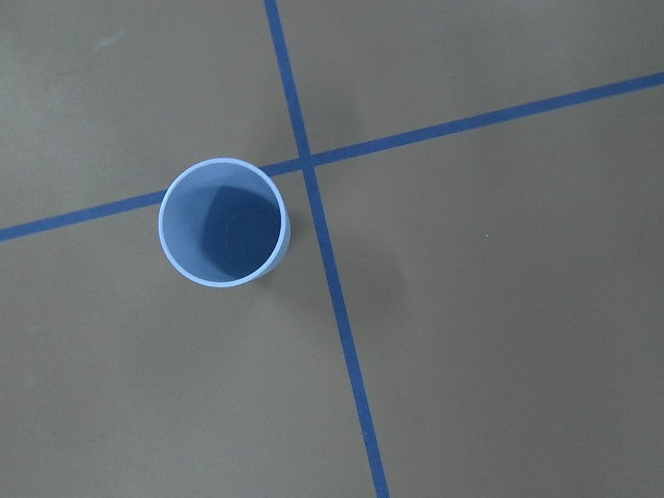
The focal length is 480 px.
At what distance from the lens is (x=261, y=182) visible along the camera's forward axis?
31.3 centimetres

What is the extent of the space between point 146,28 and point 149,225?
170mm

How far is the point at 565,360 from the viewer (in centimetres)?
38.9

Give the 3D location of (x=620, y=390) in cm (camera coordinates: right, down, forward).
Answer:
(23.2, 11.1, 38.6)

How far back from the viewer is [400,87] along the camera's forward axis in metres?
0.405

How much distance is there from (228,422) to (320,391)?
0.259 feet

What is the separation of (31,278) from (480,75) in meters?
0.414

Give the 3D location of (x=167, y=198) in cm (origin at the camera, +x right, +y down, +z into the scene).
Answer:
(-10.0, -3.2, 29.2)

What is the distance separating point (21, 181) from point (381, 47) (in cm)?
32.6

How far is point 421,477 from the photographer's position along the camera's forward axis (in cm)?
38.7

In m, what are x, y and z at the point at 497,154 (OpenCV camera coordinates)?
(0.137, -0.081, 0.400)

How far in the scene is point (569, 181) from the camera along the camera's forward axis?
39.7 cm

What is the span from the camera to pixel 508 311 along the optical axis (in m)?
0.392

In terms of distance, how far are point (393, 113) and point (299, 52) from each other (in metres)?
0.096

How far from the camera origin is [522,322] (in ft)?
1.285

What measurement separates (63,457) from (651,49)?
0.593 m

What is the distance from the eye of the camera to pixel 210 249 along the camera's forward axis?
36.8 cm

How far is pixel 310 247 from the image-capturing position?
400 mm
